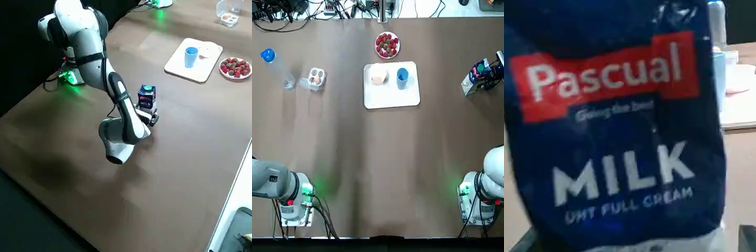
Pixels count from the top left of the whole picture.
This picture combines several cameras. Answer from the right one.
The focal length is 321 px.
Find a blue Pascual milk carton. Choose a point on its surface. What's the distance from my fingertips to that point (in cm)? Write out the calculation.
Where the fingertips would meet: pixel (647, 227), depth ≈ 15.6 cm
Blue Pascual milk carton: pixel (618, 122), depth ≈ 9.8 cm
Ahead = object depth - fingertip depth = 9.8 - 15.6 = -5.8 cm
Right of the fingertips ≈ -0.6 cm
Down from the fingertips ≈ -5.2 cm
Total distance = √(ahead² + right² + down²) = √((-5.8)² + (-0.6)² + (-5.2)²) = 7.8 cm
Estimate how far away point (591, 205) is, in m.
0.10
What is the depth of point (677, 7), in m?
0.09
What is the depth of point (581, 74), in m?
0.10
